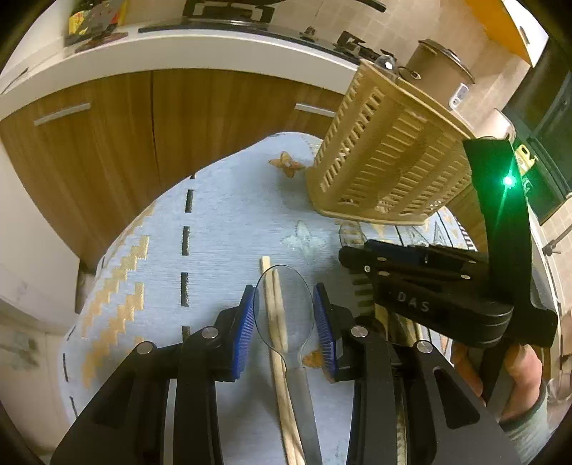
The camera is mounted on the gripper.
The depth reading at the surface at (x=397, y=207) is 0.221 metres.
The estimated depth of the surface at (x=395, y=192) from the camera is 0.198 metres.
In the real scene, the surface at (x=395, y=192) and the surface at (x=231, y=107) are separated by 0.269 metres, point to point.
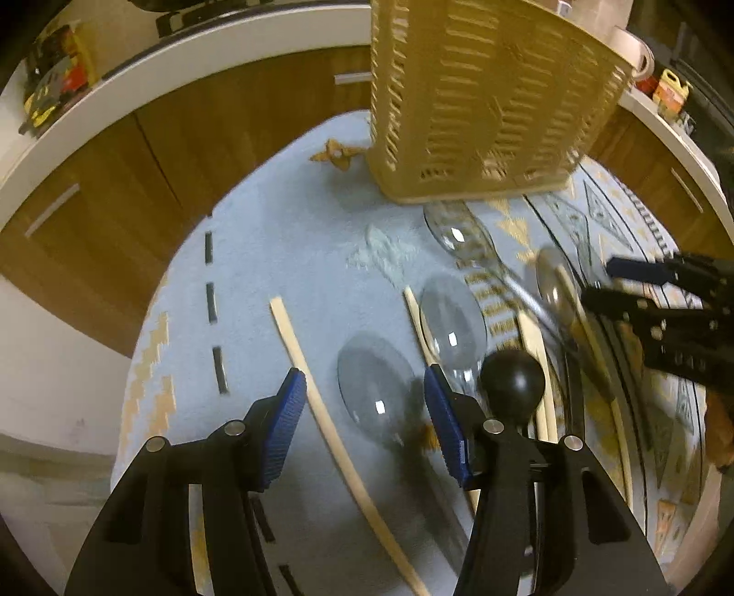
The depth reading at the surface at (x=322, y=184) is 0.184 metres.
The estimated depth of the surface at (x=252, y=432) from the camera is 0.074 metres.
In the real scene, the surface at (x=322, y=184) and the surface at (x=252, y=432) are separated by 0.164 metres, point to point.
